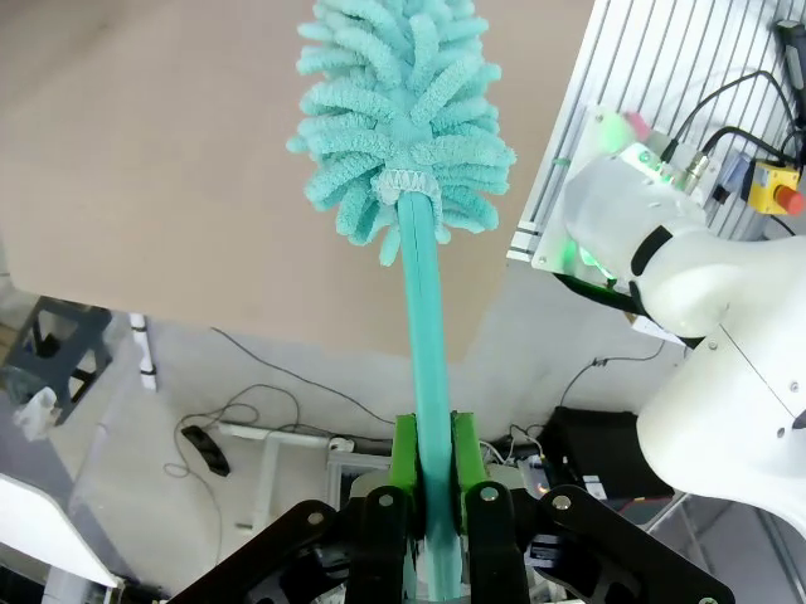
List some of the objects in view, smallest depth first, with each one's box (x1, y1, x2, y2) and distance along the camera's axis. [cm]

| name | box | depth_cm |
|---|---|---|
| dark gray plastic stool | [0, 297, 112, 425] | 120.1 |
| black box | [539, 408, 675, 525] | 169.7 |

